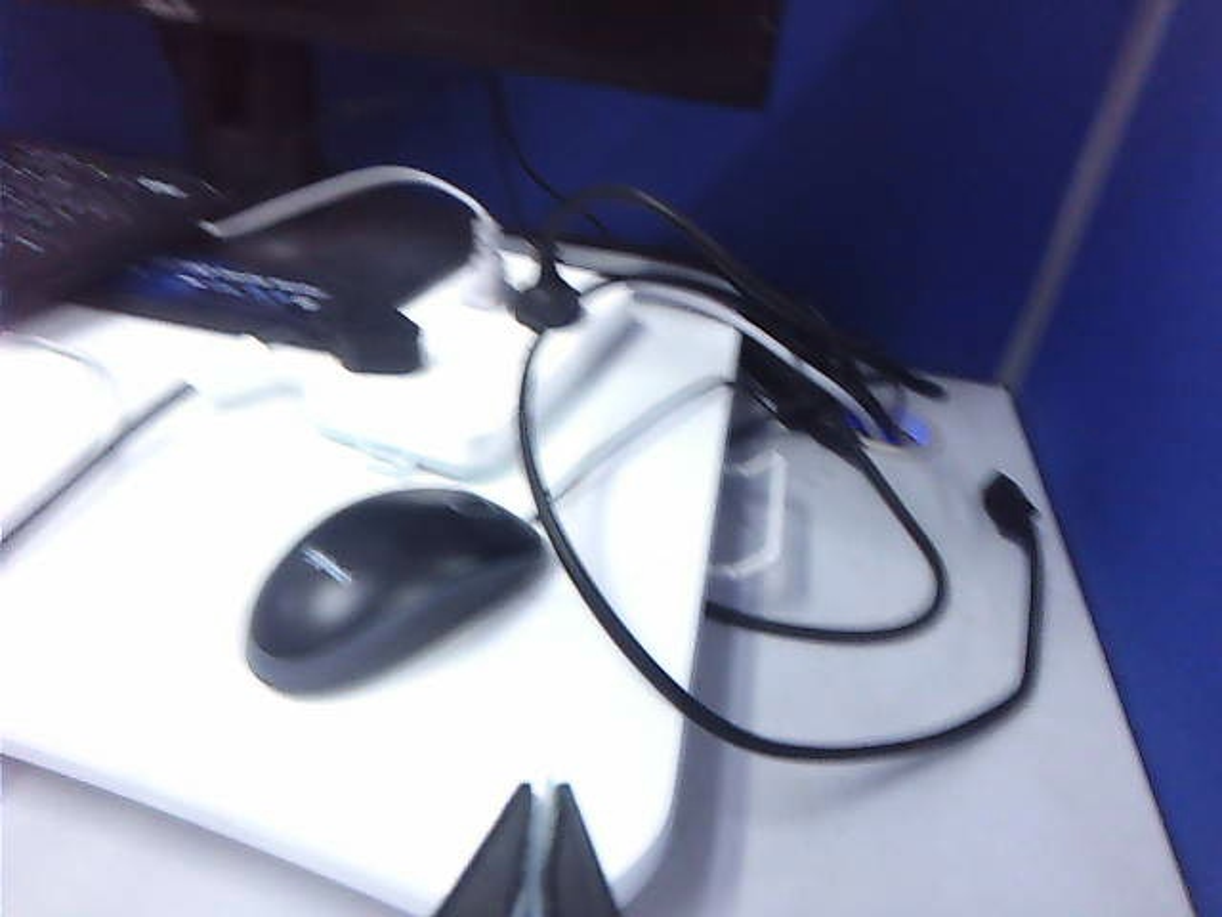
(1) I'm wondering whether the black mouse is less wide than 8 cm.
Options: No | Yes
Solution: Yes
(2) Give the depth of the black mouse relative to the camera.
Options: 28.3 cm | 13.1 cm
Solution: 28.3 cm
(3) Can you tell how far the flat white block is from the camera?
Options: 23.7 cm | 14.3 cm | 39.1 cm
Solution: 39.1 cm
